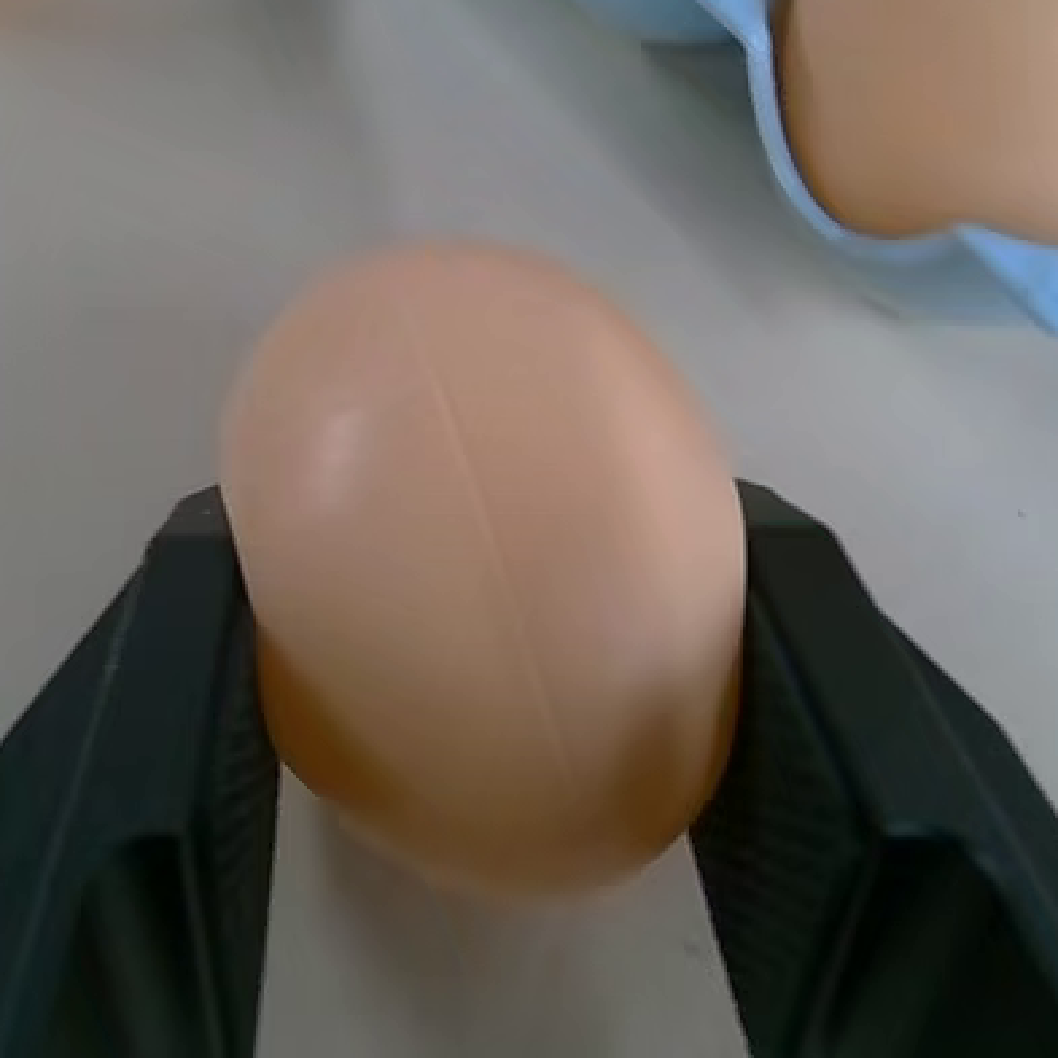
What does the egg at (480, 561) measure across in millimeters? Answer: 33
